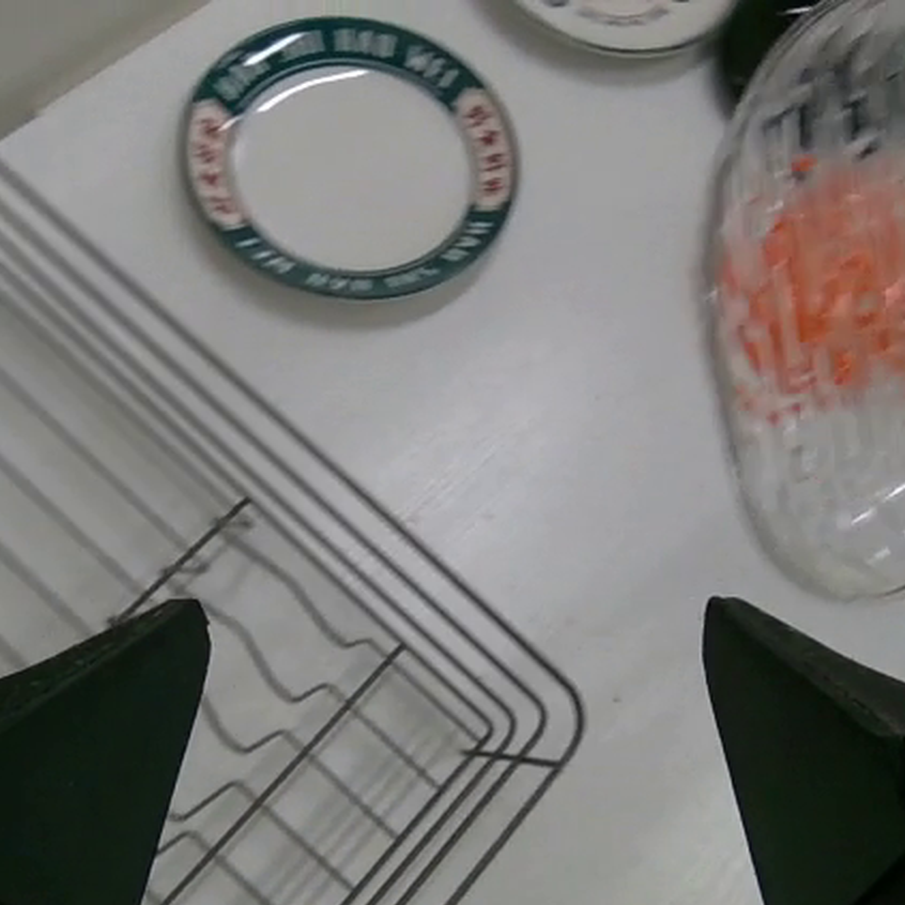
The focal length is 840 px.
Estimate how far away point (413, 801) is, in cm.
42.2
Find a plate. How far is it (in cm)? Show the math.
Position in the image: (354, 155)
Edge pixels: (185, 158), (516, 158)
Apparent size = 516 - 185 = 331 px
True size: about 19.5 cm
Distance from the camera = focal length * true size / apparent size = 840 * 19.5 / 331 = 49.5 cm
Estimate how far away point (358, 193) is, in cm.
50.4
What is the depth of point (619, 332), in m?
0.514
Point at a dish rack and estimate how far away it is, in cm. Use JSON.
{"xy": [31, 461], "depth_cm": 43.6}
